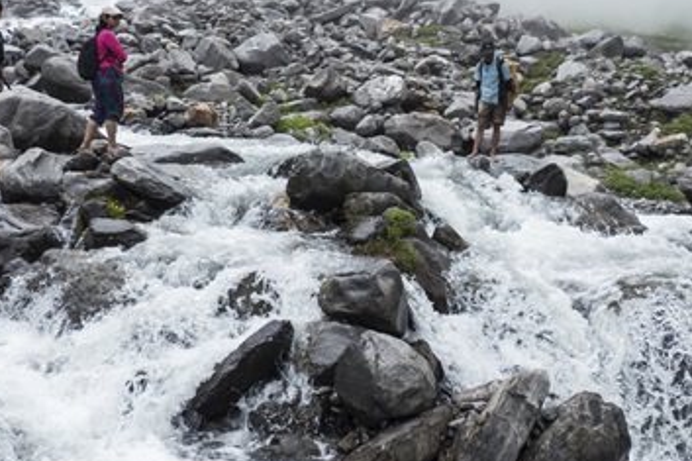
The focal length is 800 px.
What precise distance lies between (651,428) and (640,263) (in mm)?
4277

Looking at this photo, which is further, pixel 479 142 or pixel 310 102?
pixel 310 102

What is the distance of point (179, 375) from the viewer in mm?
11328

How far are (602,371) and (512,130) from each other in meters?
13.4

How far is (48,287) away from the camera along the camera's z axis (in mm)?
13221

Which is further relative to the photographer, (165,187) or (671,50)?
(671,50)

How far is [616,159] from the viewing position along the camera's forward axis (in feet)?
81.7

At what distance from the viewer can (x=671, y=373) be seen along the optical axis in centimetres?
1285

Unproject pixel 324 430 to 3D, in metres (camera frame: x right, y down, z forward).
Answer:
(-0.29, 2.67, 10.73)

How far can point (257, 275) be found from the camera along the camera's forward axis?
13021 millimetres

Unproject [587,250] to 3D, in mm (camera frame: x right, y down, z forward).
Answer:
(4917, 397, 16323)

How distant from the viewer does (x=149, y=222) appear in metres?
15.4

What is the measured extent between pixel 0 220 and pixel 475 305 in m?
8.87

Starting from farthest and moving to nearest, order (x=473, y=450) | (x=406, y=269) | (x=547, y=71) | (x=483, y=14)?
(x=483, y=14) > (x=547, y=71) > (x=406, y=269) > (x=473, y=450)

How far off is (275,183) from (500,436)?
29.6 ft

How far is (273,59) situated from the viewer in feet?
108

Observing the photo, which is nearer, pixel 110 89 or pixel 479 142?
pixel 110 89

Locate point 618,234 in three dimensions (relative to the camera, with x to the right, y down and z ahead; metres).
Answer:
(5.90, 0.08, 17.32)

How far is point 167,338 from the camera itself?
40.1 ft

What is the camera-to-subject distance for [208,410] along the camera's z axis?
10.9m

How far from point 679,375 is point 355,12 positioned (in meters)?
33.1

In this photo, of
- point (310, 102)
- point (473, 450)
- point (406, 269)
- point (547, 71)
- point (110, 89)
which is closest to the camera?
point (473, 450)

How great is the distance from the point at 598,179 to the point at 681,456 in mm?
12270
